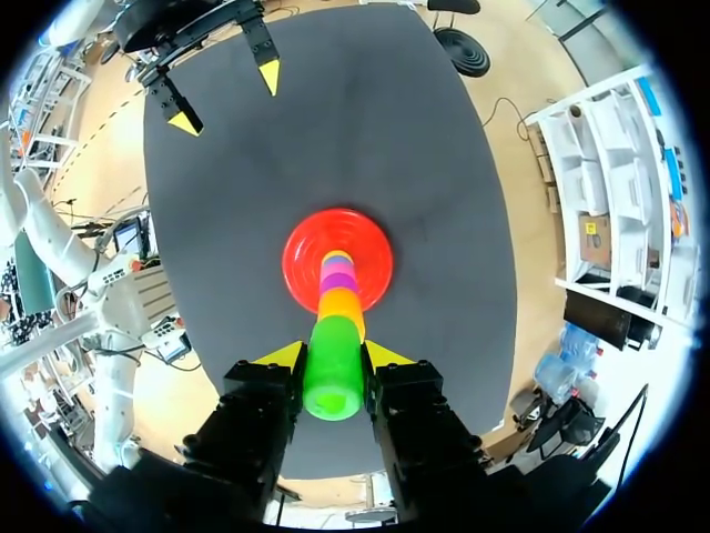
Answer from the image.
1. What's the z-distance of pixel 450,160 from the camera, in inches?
13.7in.
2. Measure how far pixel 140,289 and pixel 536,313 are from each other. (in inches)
78.9in.
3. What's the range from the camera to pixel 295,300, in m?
0.383m.
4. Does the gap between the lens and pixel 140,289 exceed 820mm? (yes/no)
No.
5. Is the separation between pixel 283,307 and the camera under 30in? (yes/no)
Yes.
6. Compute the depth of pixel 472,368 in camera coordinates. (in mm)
403mm.
